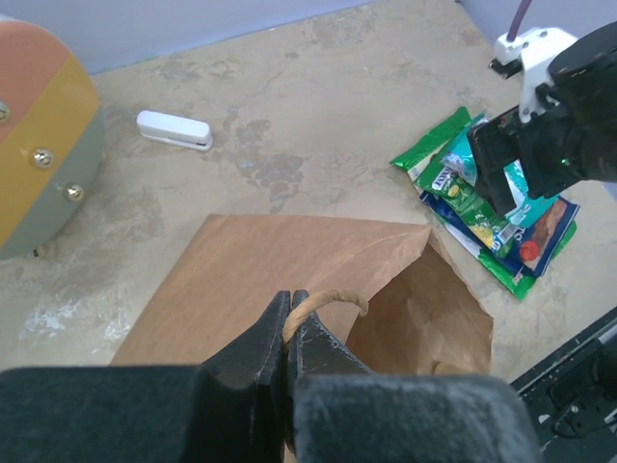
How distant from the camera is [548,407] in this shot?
0.513 metres

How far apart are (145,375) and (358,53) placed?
29.49 inches

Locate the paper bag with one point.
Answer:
(290, 280)

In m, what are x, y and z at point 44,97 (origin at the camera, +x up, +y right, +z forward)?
(0.137, -0.269, 0.371)

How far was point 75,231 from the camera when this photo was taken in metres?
0.496

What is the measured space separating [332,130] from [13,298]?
49.9 centimetres

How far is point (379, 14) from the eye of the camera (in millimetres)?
733

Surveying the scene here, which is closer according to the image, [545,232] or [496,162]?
[496,162]

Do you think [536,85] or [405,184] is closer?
[536,85]

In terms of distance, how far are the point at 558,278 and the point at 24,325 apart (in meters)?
0.757

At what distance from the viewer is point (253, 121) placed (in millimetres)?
602

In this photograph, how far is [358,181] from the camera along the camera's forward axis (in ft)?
1.948

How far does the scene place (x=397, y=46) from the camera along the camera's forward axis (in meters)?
0.712

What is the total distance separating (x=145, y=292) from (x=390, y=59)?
583 millimetres

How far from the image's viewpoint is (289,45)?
0.669 metres

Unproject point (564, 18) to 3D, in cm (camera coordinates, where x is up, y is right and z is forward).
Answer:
(38.7, 45.0, 66.5)

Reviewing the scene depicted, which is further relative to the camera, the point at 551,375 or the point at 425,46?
the point at 425,46

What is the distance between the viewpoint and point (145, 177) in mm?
539
